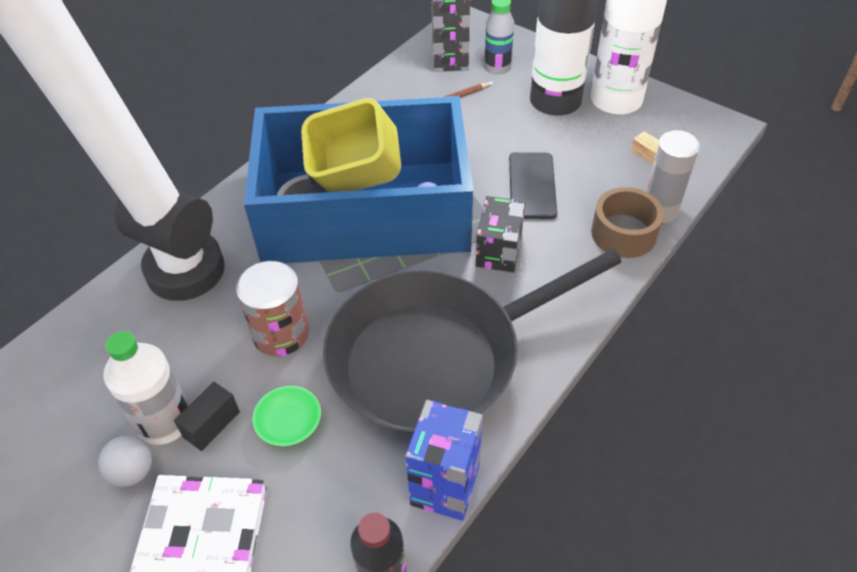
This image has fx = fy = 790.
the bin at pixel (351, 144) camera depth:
109.5 cm
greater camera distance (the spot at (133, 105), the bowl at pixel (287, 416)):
the spot at (133, 105)
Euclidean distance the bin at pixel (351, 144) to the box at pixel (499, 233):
24.3 cm
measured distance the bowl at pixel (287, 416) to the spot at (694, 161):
63.4 cm
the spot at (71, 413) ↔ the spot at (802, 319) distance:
155.4 cm
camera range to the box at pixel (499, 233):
105.4 cm
